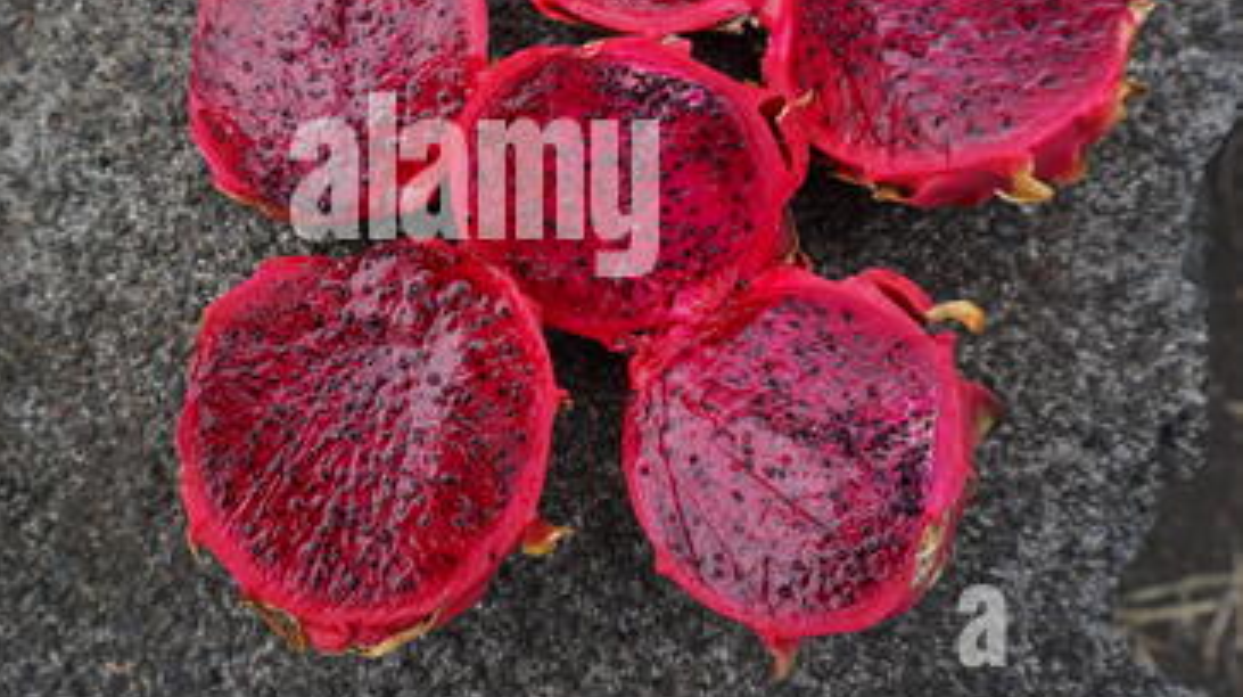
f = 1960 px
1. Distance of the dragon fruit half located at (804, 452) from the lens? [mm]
413 mm.
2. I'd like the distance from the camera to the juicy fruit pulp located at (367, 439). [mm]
419 mm.
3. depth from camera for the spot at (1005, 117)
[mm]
416 mm.
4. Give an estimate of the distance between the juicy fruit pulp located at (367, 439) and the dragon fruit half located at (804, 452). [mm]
93 mm.
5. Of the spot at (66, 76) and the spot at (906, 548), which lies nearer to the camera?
The spot at (906, 548).
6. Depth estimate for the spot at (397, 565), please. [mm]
416 mm.
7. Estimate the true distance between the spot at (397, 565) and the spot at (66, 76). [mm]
149 mm.
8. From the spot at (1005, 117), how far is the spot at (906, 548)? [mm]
93 mm.
